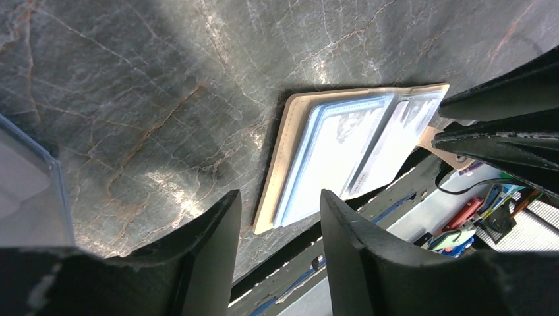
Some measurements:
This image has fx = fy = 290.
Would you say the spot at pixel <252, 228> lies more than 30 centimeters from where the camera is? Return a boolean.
false

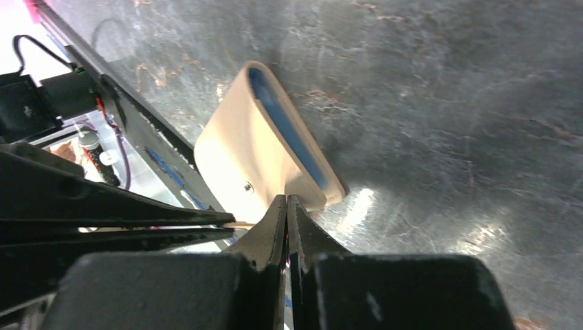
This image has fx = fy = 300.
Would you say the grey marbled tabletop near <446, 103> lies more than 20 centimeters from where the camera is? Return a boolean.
false

